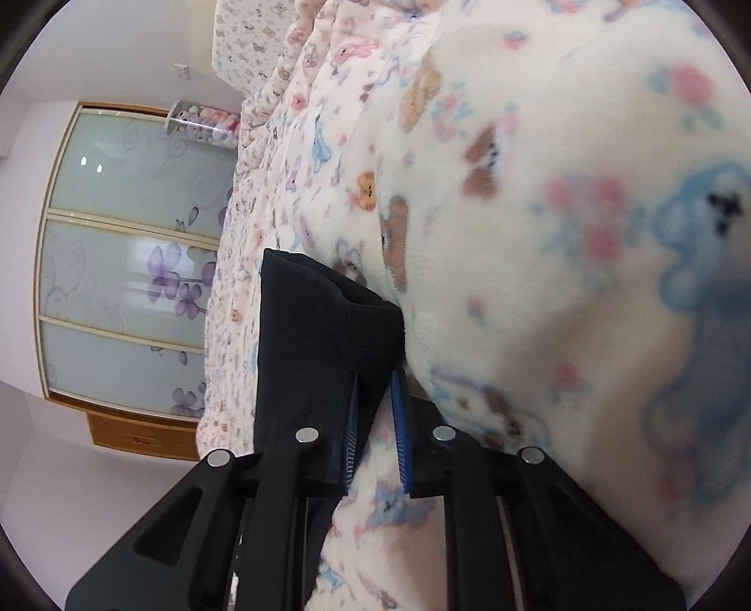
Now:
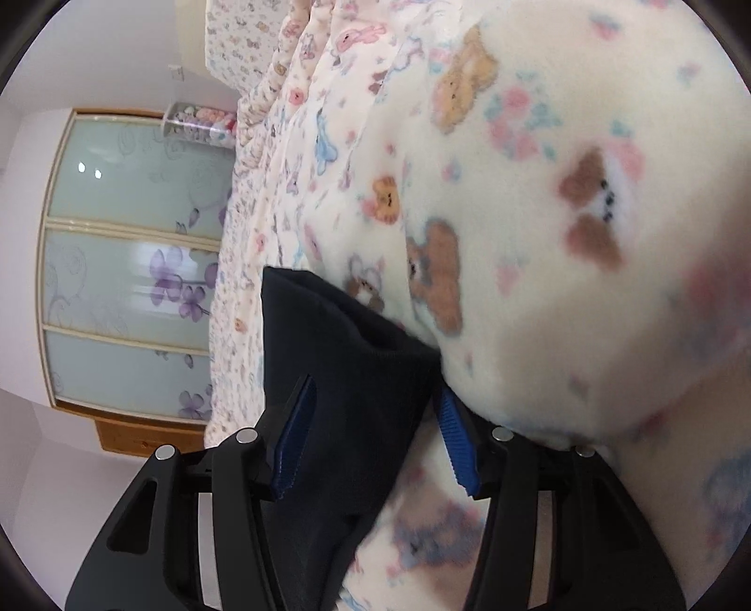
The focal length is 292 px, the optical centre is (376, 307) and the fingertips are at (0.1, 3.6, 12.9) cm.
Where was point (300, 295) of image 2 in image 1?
[296, 272]
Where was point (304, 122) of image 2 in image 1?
[304, 126]
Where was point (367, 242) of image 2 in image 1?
[351, 227]
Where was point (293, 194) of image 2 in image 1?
[291, 191]
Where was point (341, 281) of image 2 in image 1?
[330, 262]
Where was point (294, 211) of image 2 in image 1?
[291, 206]
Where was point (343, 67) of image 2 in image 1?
[340, 78]
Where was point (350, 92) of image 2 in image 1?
[344, 101]
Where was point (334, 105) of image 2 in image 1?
[330, 112]
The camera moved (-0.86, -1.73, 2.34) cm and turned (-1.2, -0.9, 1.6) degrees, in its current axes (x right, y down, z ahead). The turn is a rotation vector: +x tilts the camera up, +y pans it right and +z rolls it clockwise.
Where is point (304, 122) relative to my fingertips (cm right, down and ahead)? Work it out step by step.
Same point in image 1: (304, 126)
Lens distortion: too large to triangulate
Depth ≈ 23.9 cm
Right of the camera ≈ -7.1 cm
Down from the camera ≈ -18.1 cm
From the fingertips = (right, down, depth) - fingertips = (-7.1, -18.1, 23.9) - (0.1, 3.6, 12.9) = (-7.2, -21.7, 11.0) cm
Between the fingers? no
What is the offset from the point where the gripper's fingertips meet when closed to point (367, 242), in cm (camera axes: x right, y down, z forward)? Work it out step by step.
Same point in image 1: (351, 227)
Lens distortion: small
Corrected for the turn = (351, 227) rotated by (1.2, 0.9, -1.6) degrees = (353, 221)
Disparity in y = 221 - 242 = -21 px
Pixels from centre = 221 - 307 = -86 px
Depth = (focal length * move down - pixels from centre * move ahead) / disparity = (292 * (-1.73) - (-86) * 2.34) / (-21) = (-505.16 - (-201.24)) / (-21) = -303.92 / (-21) = 14.5 cm
Right of the camera = (x - centre x) * depth / focal length = (367 - 376) * 14.5 / 292 = -0.4 cm
Down from the camera = (y - centre y) * depth / focal length = (242 - 307) * 14.5 / 292 = -3.2 cm
From the fingertips = (right, down, depth) - fingertips = (-0.4, -3.2, 14.5) - (0.1, 3.6, 12.9) = (-0.5, -6.8, 1.6) cm
Between the fingers? no
